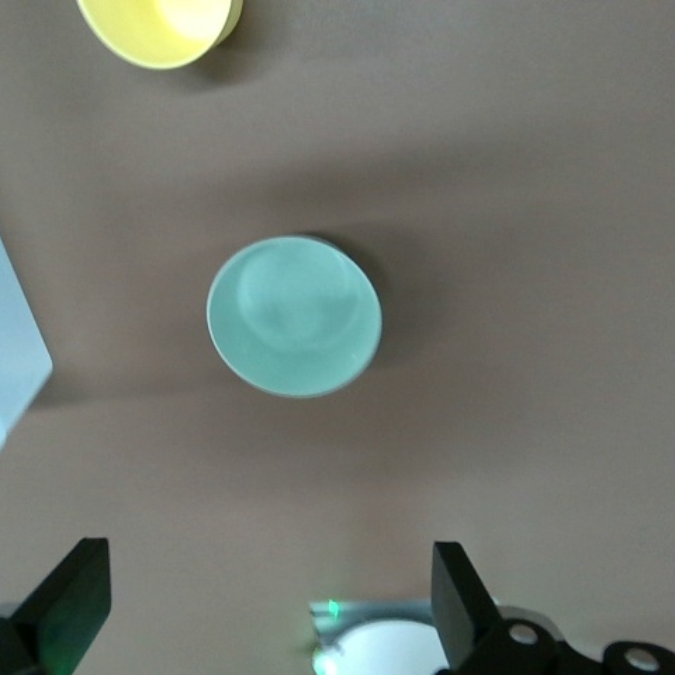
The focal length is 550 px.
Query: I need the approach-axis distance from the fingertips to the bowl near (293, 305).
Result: 25.7 centimeters along the approach axis.
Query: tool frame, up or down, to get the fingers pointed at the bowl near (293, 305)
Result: Move the gripper up.
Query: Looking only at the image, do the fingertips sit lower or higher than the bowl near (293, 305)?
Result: In the image, the fingertips appear lower than the bowl near (293, 305).
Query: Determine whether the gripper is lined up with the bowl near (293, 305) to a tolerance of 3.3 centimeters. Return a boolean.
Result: false
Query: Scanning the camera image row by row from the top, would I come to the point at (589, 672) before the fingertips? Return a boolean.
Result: False.
